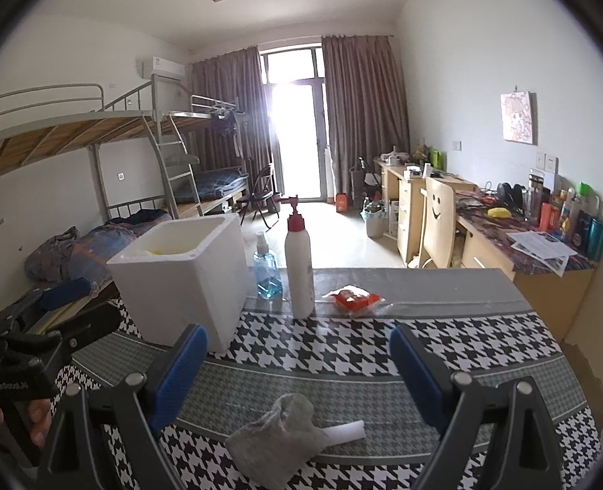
farther from camera (the spot at pixel <362, 110> vs the spot at pixel <486, 203>):
spot at pixel <362, 110>
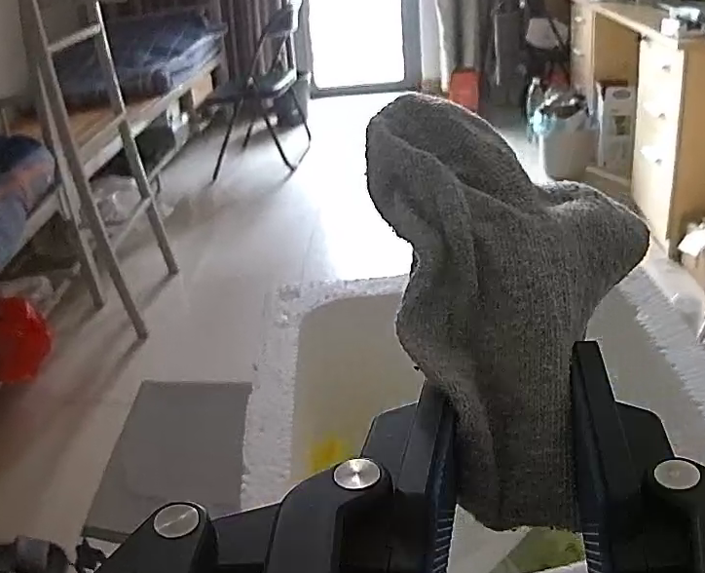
farther from camera (the spot at pixel <343, 557> vs the spot at pixel <204, 97>):
spot at pixel <204, 97>
